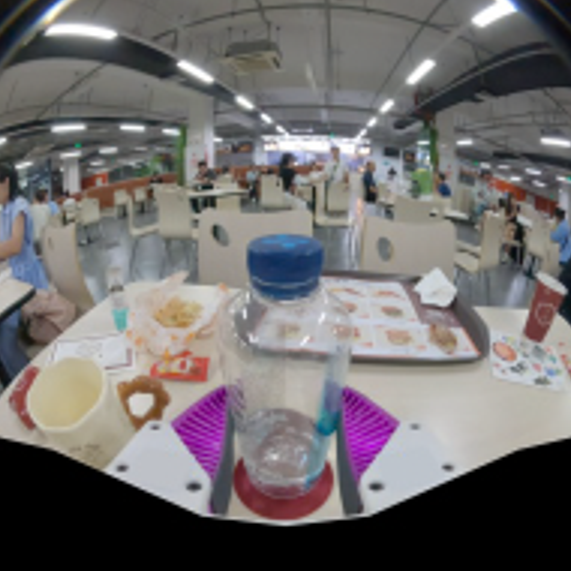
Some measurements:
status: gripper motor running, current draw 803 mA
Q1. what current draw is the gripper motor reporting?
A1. the gripper motor is reporting a draw of 803 mA.

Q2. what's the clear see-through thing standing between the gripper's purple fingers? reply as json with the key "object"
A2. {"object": "bottle"}

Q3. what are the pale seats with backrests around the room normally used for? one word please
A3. sitting

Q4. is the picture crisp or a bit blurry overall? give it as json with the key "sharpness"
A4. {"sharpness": "a bit blurry"}

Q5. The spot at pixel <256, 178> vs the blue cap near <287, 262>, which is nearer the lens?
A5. the blue cap near <287, 262>

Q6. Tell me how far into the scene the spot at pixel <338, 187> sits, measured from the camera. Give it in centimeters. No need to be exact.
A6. about 300 centimetres

